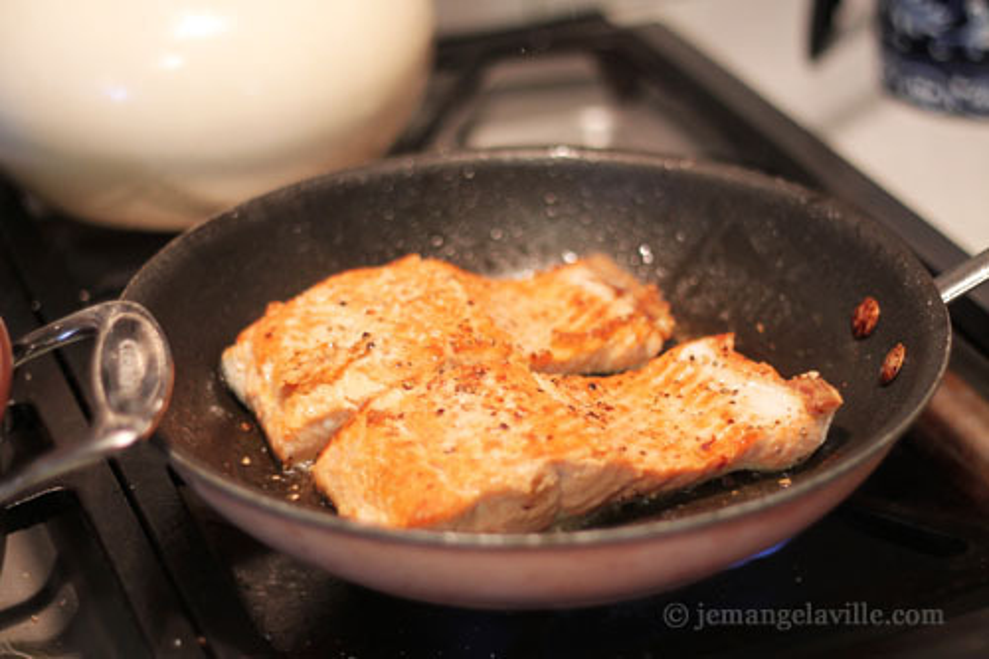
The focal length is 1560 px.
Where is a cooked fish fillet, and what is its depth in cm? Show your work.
Location: (566, 438)
Endpoints: (313, 473), (839, 398)
Size in pixels = √((839 − 313)² + (473 − 398)²) = 531 px
True size ≈ 18.3 cm
Distance = focal length × true size / size in pixels = 1560 × 18.3 / 531 = 53.8 cm
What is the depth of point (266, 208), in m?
0.642
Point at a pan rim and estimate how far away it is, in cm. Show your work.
Location: (584, 533)
Endpoints: (121, 295), (946, 361)
Size in pixels = √((946 − 121)² + (361 − 295)²) = 828 px
True size ≈ 24.3 cm
Distance = focal length × true size / size in pixels = 1560 × 24.3 / 828 = 45.8 cm
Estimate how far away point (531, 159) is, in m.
0.687
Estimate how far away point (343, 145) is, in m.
0.706
